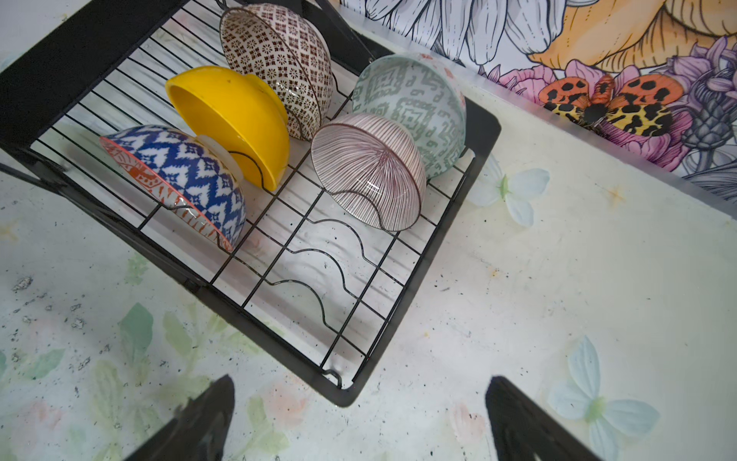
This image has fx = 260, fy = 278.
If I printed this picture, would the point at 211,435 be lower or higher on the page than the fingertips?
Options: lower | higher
lower
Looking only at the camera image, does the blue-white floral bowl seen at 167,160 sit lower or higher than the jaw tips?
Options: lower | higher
higher
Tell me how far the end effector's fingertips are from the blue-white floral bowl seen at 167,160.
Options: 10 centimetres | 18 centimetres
18 centimetres
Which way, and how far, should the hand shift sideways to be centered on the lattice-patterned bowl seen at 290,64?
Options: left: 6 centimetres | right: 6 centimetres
left: 6 centimetres
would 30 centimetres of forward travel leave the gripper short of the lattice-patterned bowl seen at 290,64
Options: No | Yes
No
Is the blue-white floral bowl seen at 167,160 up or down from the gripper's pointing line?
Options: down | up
up
